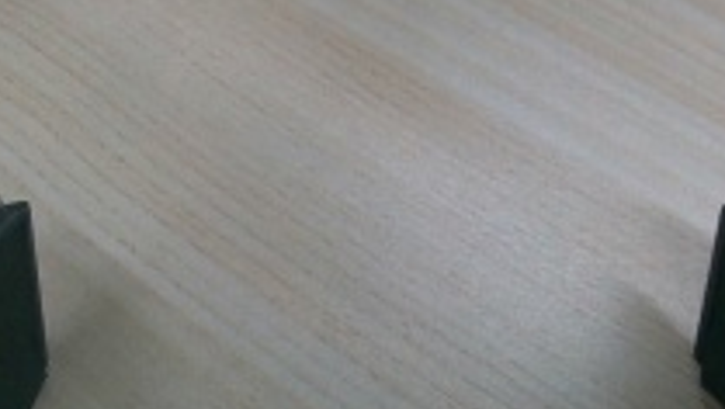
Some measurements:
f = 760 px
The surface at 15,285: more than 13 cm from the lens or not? No
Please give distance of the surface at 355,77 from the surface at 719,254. Between the surface at 355,77 and the surface at 719,254, the distance is 5.9 cm.
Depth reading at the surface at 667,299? The estimated depth of the surface at 667,299 from the camera is 10.9 cm.
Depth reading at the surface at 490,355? The z-distance from the camera to the surface at 490,355 is 10.3 cm.
